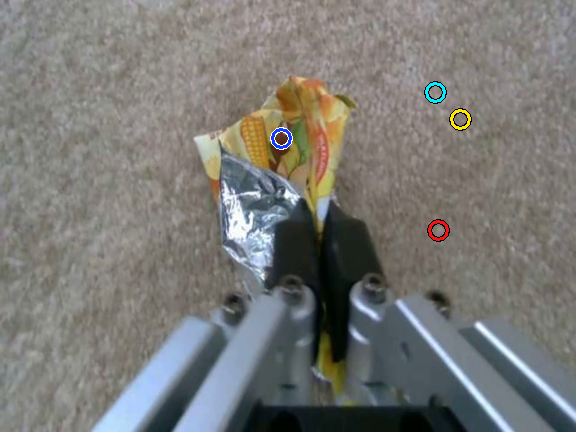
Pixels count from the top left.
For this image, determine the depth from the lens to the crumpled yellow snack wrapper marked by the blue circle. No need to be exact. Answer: Looks like 5 in.
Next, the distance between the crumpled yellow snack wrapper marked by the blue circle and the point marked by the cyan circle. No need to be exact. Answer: Close to 3 in.
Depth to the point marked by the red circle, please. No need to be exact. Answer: About 5 in from the camera.
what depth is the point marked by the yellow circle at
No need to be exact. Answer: Looks like 5 in.
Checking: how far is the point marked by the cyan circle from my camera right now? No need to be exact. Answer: It's 5 in away.
